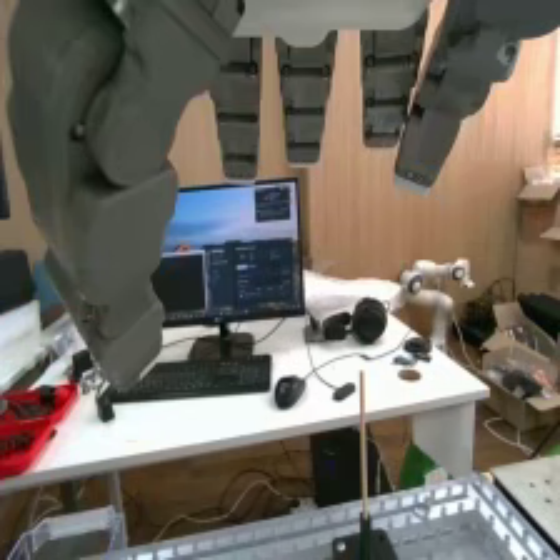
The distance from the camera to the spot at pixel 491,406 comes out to 2.24 m.
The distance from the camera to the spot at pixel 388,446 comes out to 1.99 m.
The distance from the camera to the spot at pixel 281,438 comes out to 0.75 m.
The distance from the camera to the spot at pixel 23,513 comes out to 1.63 m.
